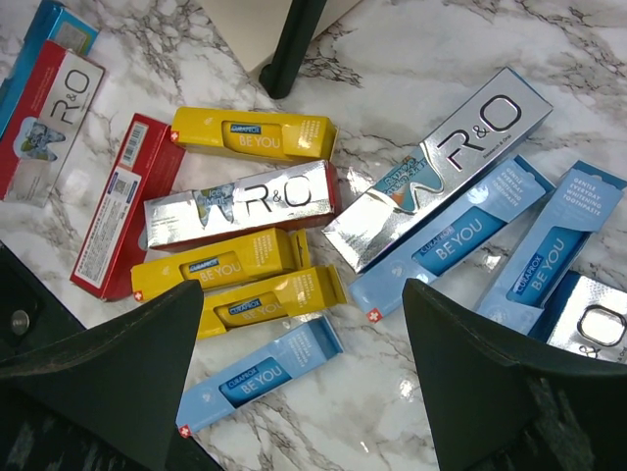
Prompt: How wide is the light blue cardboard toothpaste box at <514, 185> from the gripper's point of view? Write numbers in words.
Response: Thirty-eight millimetres.

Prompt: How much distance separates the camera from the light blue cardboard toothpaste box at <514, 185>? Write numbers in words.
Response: Two hundred eighty millimetres.

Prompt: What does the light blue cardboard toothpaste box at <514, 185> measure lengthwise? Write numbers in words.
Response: One hundred sixty-five millimetres.

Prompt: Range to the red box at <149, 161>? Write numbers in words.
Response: Three hundred seventy-five millimetres.

